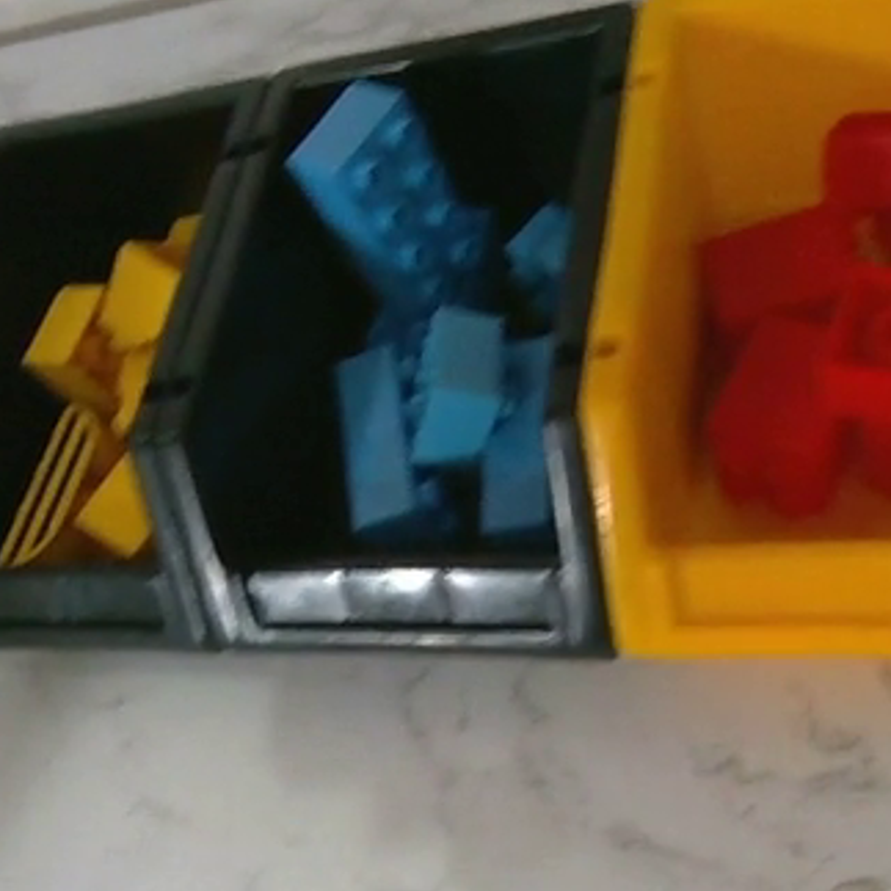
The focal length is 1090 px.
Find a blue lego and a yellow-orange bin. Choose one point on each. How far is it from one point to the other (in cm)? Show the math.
Blue lego: at (462, 359), depth ≈ 30.1 cm
Yellow-orange bin: at (748, 70), depth ≈ 30.6 cm
Difference across the image ≈ 11.6 cm
Depth difference = 30.6 - 30.1 = 0.5 cm
Straight-line distance = √(difference across the image² + depth difference²) = √(11.6² + 0.5²) = 11.6 cm
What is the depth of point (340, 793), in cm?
31.6
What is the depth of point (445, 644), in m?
0.289
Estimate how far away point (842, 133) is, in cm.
29.8
